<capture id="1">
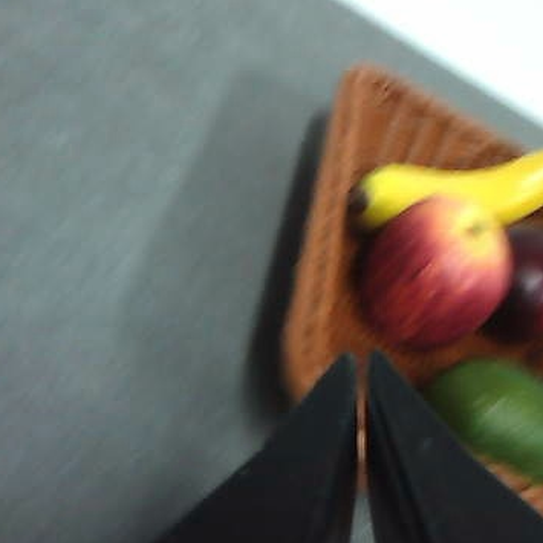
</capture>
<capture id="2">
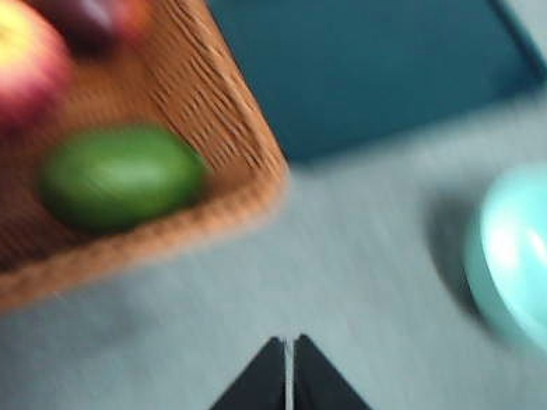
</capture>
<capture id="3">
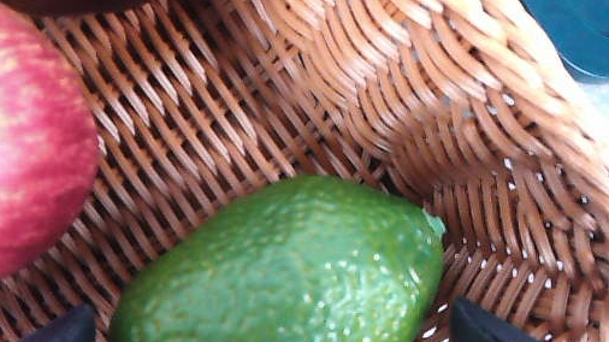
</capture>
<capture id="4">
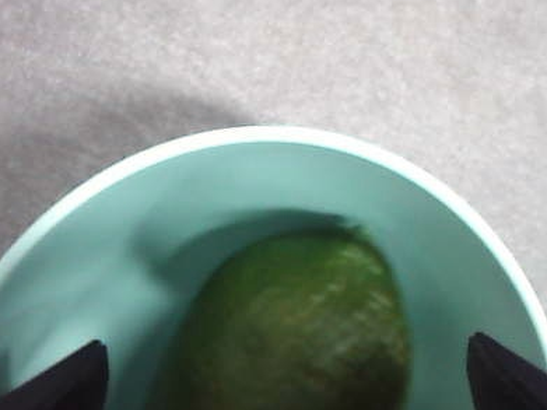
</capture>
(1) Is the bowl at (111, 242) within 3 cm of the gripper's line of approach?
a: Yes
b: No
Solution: b
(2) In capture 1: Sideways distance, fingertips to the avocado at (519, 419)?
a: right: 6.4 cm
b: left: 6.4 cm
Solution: a
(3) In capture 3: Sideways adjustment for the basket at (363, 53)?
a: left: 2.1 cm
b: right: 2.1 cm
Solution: b
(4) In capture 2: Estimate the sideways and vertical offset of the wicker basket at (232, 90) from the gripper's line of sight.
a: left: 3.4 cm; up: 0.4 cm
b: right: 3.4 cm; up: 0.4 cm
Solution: a
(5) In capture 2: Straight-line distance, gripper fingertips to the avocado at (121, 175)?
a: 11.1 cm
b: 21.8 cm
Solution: b
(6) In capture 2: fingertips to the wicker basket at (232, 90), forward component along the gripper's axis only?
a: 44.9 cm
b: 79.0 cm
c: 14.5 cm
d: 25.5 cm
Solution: d
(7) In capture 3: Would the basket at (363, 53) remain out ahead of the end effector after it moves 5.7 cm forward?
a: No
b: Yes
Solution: a
